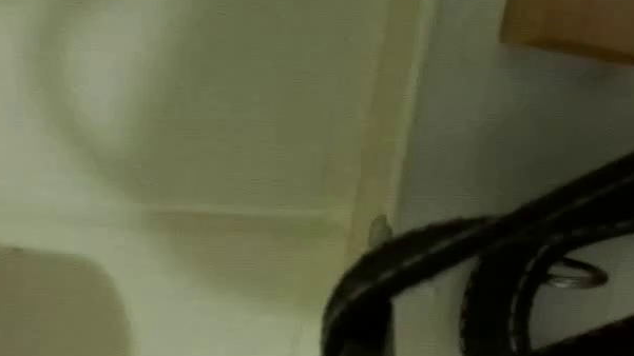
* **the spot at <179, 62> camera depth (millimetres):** 207
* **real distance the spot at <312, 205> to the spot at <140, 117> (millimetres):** 53
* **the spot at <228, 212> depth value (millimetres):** 221
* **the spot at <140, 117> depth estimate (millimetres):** 207
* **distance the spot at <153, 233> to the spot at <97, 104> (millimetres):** 36
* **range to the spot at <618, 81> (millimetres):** 226
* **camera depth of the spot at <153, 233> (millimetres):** 216
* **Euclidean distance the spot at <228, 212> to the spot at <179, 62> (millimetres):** 42
